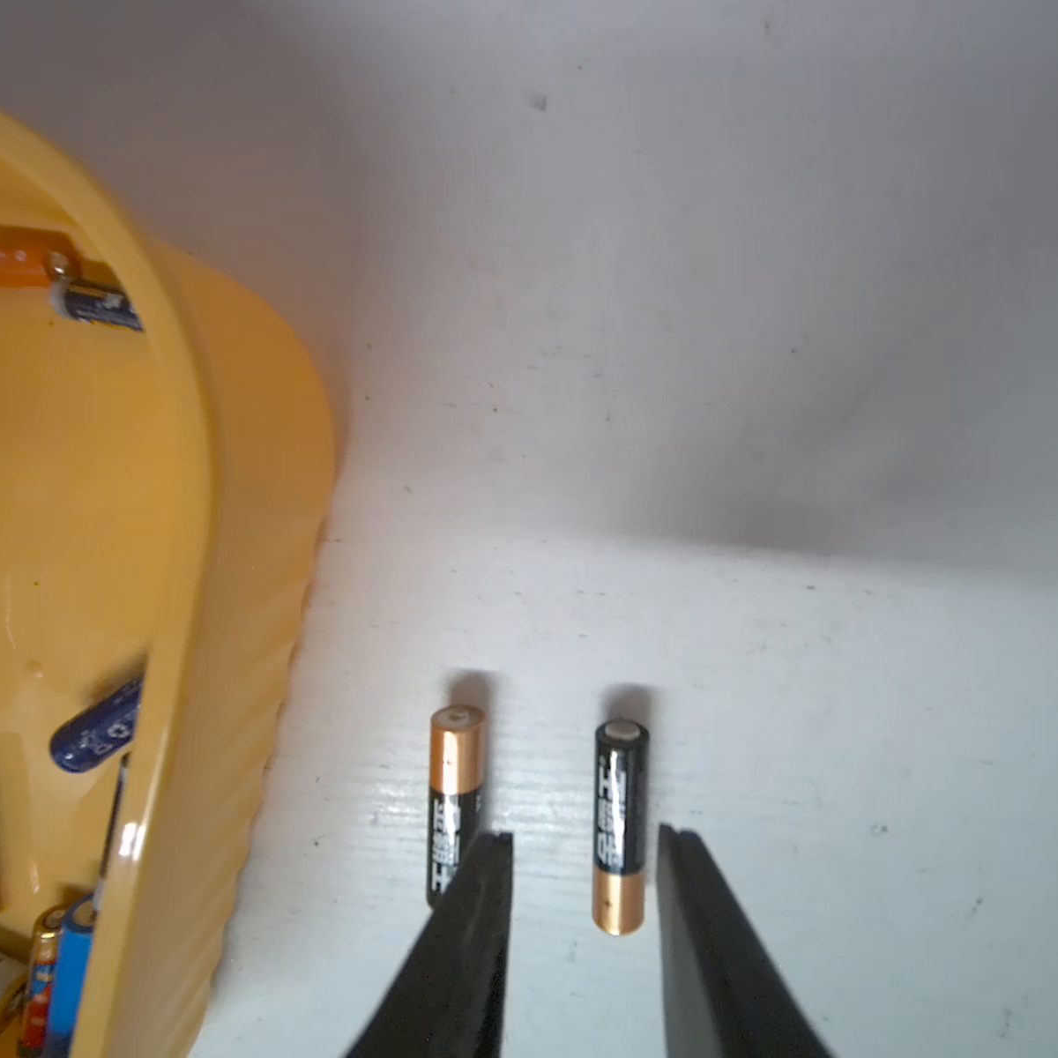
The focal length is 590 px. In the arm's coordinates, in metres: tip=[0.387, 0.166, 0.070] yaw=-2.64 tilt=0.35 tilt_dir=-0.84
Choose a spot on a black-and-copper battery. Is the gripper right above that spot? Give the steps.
Black-and-copper battery: at (620, 736)
Spot straight below the gripper: (596, 707)
Offset right in the image: about 0.006 m
Offset up in the image: about -0.003 m
Image right, in the arm's axes = (cos(yaw), sin(yaw)) = (cos(-2.64), sin(-2.64)) = (-0.877, -0.481)
Image up, in the arm's axes = (-sin(yaw), cos(yaw)) = (0.481, -0.877)
Move = offset right * image right + offset up * image up = 0.006 * (-0.877, -0.481) + (-0.003) * (0.481, -0.877) = (-0.007, 0.000) m
New position = tip + move = (0.387, 0.166) + (-0.007, 0.000) = (0.380, 0.166) m
Distance to move = sqrt((-0.007)^2 + 0.000^2) = 0.007 m
Lined up (within 0.02 m)? 0.007 < 0.02, so yes
